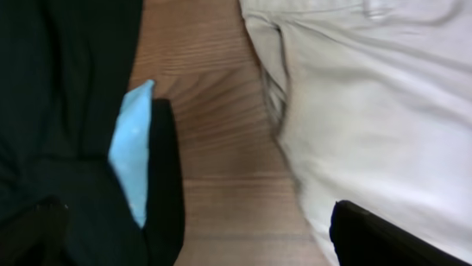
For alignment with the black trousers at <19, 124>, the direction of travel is left.
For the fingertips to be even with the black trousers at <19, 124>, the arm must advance 23.5 cm.
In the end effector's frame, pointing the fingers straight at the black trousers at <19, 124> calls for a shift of 22.6 cm left and 9.7 cm down.
